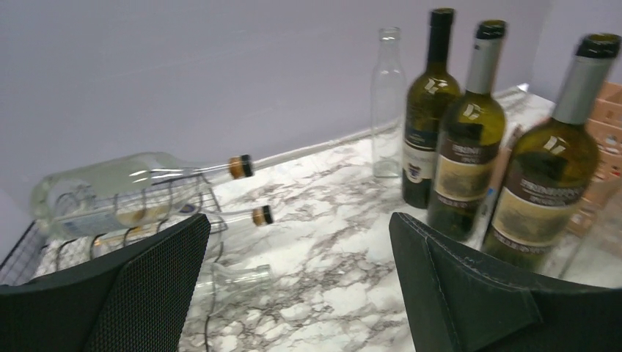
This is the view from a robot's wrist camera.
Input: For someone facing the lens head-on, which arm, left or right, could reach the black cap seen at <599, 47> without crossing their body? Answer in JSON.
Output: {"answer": "left"}
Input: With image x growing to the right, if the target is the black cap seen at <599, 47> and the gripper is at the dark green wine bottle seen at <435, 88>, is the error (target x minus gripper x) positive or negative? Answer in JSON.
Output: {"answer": "positive"}
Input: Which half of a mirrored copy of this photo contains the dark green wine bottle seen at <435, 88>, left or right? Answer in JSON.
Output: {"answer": "left"}
